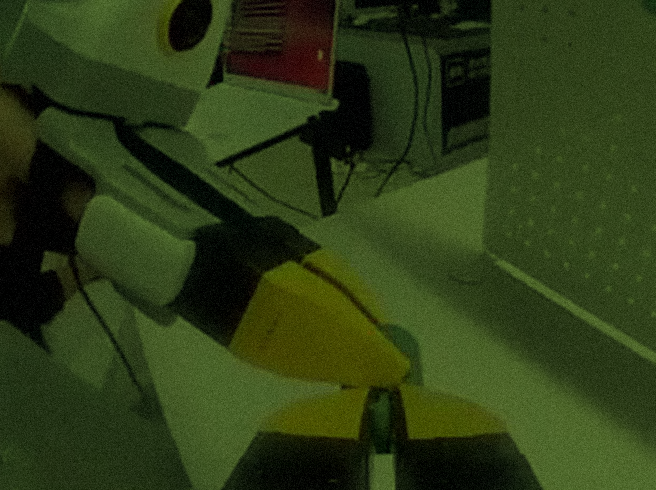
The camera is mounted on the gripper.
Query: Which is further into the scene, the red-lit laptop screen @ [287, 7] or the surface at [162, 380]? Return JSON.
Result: {"answer": "red-lit laptop screen @ [287, 7]"}
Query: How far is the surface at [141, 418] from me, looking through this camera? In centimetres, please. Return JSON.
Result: {"answer_cm": 35.9}
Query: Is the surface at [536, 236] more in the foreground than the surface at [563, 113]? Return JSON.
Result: {"answer": false}
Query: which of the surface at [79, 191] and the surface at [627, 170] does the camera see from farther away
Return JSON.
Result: {"answer": "surface at [627, 170]"}
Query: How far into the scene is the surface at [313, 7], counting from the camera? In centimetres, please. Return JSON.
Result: {"answer_cm": 62.8}
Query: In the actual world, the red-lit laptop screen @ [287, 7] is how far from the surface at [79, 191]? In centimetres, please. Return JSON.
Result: {"answer_cm": 67.6}
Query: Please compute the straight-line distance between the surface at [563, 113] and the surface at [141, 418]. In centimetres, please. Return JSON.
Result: {"answer_cm": 45.7}
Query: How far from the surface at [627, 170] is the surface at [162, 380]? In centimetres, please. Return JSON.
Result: {"answer_cm": 44.6}
